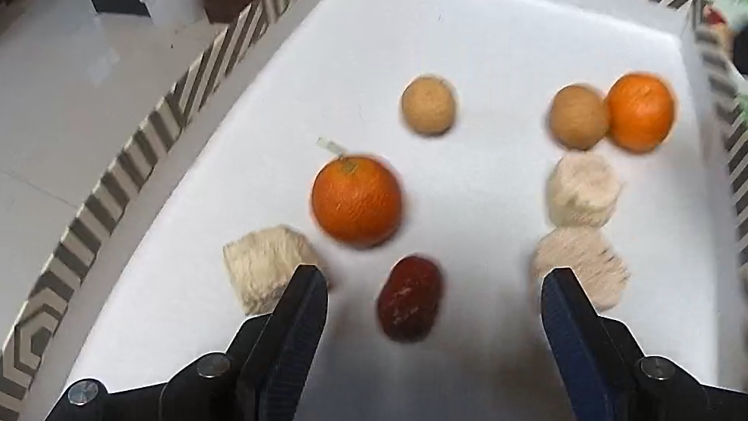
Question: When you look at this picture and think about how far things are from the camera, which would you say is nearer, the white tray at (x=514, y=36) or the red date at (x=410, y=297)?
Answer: red date

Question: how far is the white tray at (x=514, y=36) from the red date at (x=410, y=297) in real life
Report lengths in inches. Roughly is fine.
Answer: 6

